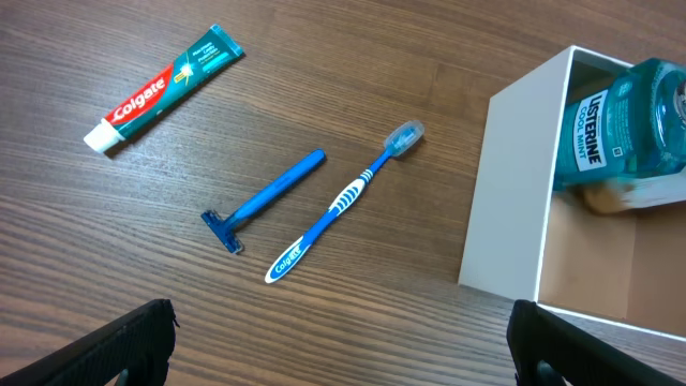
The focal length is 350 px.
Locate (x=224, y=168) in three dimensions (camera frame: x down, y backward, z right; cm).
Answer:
(-2.1, -29.4, -10.1)

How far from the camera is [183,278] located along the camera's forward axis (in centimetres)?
27.9

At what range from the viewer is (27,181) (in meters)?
0.268

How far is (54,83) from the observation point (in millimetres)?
280

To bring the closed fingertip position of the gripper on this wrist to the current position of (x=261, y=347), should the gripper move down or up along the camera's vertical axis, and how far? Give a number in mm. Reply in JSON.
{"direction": "down", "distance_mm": 92}

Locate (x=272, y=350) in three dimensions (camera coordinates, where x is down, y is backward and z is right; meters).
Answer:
(0.128, -0.284, -0.058)

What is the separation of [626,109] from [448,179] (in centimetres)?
14.5

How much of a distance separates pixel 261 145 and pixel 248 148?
11 mm

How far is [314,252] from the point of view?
29.9 cm

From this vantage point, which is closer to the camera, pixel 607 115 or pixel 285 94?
pixel 607 115

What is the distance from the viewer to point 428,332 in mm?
307

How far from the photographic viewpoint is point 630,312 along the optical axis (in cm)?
33.7

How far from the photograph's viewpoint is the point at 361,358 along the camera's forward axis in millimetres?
295

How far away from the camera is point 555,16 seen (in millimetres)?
368

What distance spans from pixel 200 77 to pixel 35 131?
135mm

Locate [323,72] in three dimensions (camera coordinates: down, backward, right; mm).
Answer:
(-112, -319, -19)

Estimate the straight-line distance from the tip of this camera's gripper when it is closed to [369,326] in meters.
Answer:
0.221

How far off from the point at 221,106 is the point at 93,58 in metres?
0.110

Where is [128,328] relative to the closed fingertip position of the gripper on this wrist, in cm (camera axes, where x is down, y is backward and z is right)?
(-0.4, 2.0, -4.6)

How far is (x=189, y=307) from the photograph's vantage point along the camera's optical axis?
27.8cm

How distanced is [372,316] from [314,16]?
27.8cm

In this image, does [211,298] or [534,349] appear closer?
[534,349]

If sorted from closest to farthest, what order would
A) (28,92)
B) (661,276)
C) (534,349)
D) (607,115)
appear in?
1. (534,349)
2. (607,115)
3. (28,92)
4. (661,276)

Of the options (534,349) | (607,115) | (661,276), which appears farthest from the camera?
(661,276)

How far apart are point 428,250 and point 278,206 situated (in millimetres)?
140

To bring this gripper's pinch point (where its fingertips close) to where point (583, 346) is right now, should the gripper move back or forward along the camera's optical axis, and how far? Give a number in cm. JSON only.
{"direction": "back", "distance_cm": 2.8}
